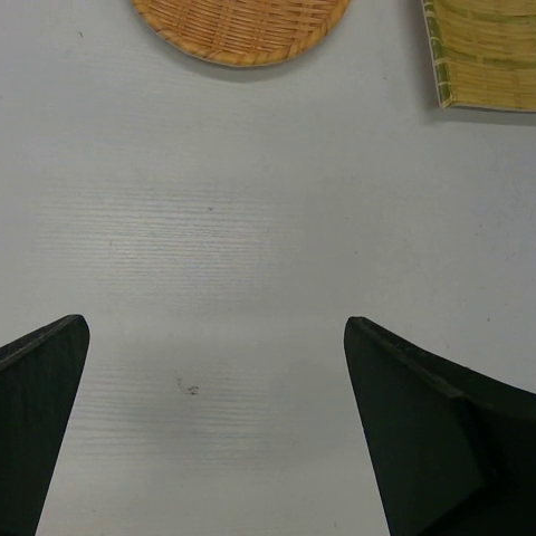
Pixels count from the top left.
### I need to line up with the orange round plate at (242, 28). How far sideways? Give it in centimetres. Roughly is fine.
right 1cm

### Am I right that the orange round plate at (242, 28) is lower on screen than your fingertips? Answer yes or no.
no

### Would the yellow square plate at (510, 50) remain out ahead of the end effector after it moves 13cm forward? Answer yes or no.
yes

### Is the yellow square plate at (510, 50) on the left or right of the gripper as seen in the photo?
right

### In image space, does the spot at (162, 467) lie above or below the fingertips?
below

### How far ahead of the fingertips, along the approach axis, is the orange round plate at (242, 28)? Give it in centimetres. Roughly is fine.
25cm

